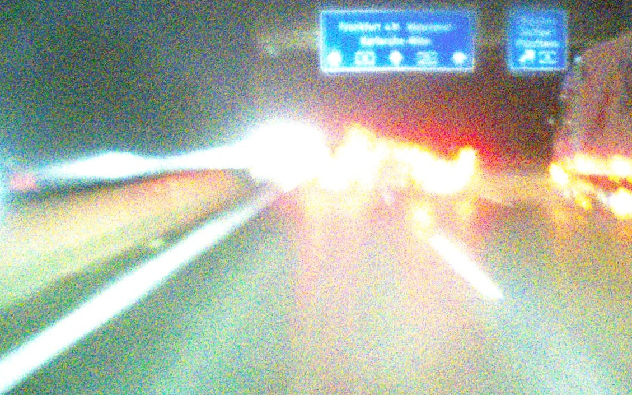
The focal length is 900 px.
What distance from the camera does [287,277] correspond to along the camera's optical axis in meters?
10.8

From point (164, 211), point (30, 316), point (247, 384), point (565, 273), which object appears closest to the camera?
point (247, 384)

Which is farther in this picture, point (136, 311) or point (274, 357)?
point (136, 311)

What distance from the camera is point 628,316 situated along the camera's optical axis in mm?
8522

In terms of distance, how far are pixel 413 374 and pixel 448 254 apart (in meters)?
7.37

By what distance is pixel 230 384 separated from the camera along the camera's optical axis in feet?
19.6

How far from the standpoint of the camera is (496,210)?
54382 mm

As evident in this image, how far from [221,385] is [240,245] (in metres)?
8.26

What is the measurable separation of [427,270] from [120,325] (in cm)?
487

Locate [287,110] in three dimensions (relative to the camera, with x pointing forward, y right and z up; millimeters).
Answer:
(53922, -1702, 4975)

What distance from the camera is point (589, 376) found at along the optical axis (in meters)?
6.10

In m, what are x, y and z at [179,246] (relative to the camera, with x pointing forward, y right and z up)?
(13.56, -2.02, -0.68)

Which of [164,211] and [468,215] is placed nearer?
[164,211]

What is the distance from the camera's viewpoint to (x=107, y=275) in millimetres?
11215

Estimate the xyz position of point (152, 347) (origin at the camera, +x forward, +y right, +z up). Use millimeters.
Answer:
(7085, -1252, -1094)

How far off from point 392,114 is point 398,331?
154 feet

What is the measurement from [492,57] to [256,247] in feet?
138

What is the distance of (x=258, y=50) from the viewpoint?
176ft

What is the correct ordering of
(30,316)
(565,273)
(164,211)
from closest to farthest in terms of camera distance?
(30,316) → (565,273) → (164,211)

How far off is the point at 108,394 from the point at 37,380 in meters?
0.69

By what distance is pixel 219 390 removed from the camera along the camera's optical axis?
5880mm

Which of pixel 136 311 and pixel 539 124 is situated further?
pixel 539 124

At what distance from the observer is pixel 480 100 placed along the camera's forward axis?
53.3 metres
